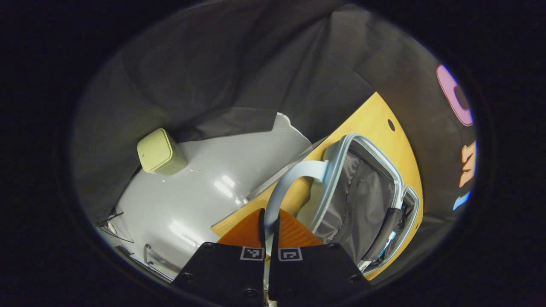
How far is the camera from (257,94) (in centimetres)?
63.1

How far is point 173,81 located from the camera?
0.816 ft

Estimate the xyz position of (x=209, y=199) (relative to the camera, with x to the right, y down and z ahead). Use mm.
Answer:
(-383, 299, 723)

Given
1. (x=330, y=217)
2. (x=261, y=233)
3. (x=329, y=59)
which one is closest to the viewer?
(x=261, y=233)

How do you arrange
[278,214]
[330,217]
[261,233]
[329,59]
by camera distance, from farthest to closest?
[329,59], [330,217], [278,214], [261,233]

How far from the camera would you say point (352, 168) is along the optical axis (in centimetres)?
19.6

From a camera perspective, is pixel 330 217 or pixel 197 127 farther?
pixel 197 127

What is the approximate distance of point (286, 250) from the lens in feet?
0.215

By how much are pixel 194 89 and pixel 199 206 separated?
2.346 ft

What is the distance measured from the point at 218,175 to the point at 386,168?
2.652ft

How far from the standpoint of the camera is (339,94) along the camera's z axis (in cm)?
60.2

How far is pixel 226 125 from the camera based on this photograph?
0.752 meters

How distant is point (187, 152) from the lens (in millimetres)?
744

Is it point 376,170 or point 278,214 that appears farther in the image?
point 376,170

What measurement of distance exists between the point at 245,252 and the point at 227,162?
80.1cm

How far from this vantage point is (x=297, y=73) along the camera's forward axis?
600 mm

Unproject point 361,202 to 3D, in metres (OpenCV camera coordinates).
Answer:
(0.147, 0.088, 0.182)

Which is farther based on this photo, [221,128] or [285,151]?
[285,151]

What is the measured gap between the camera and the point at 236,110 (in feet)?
2.232

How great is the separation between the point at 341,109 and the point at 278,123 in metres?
0.499

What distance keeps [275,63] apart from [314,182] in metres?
0.570

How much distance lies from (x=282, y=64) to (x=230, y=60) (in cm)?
26.8

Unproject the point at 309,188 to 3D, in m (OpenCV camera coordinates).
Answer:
(0.054, 0.055, 0.195)
